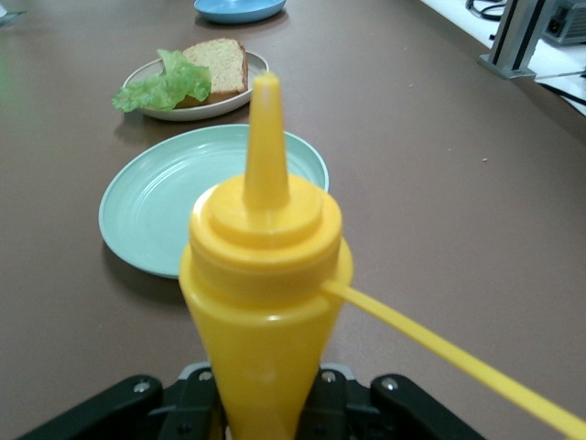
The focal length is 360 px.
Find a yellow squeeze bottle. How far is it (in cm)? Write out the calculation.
Position in the image: (265, 247)
Edges: (190, 233), (323, 281)
Span in pixels = √((323 - 190)² + (281 - 233)²) = 141 px
Actual span ≈ 3.3 cm
Depth = focal length × actual span / span in pixels = 360 × 3.3 / 141 = 8.4 cm
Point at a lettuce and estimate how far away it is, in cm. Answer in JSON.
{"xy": [181, 80], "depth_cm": 41.8}
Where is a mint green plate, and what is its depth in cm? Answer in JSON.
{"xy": [147, 202], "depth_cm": 32.8}
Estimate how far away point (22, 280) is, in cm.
28.3
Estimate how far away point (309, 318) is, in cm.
8.6
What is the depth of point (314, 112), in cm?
44.4
